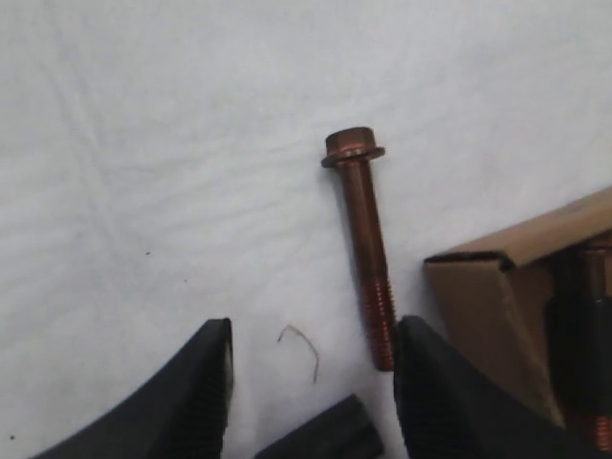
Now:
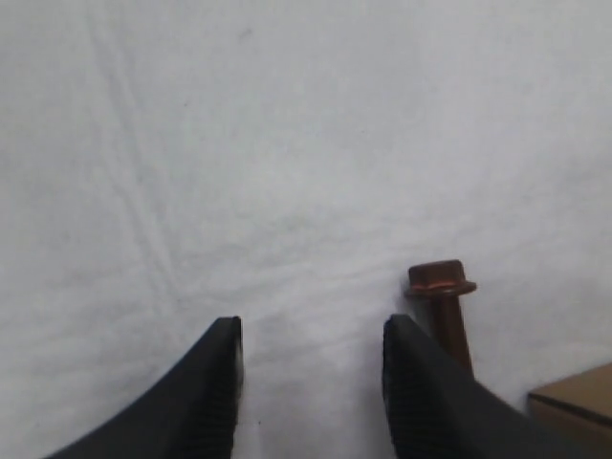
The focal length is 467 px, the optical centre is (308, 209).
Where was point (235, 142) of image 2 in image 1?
[156, 20]
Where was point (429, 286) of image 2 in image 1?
[341, 149]
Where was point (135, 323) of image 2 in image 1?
[63, 194]
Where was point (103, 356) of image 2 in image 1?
[33, 224]
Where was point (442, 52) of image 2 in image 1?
out of view
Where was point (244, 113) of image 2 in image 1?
out of view
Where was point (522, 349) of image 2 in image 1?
[428, 213]
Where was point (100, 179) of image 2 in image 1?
[21, 55]
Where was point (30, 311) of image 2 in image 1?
out of view
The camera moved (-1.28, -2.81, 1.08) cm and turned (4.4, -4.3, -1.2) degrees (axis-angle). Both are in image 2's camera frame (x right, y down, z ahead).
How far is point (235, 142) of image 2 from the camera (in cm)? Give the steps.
Same point in image 1: (156, 20)
Lens distortion: small
Without the rotation = (156, 20) rotated by (-4.4, 4.3, 1.2) degrees = (201, 61)
Disparity in y = 61 − 142 = -81 px
Pixels from centre = 61 − 209 = -148 px
Depth = (focal length × move down − pixels from centre × move ahead) / disparity = (467 × (-2.81) − (-148) × 1.08) / (-81) = (-1312.27 − (-159.84)) / (-81) = -1152.43 / (-81) = 14.2 cm
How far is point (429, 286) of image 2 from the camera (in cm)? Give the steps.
Same point in image 1: (341, 149)
Lens distortion: small
Without the rotation = (341, 149) rotated by (-4.4, 4.3, 1.2) degrees = (377, 186)
Disparity in y = 186 − 286 = -100 px
Pixels from centre = 186 − 209 = -23 px
Depth = (focal length × move down − pixels from centre × move ahead) / disparity = (467 × (-2.81) − (-23) × 1.08) / (-100) = (-1312.27 − (-24.84)) / (-100) = -1287.43 / (-100) = 12.9 cm
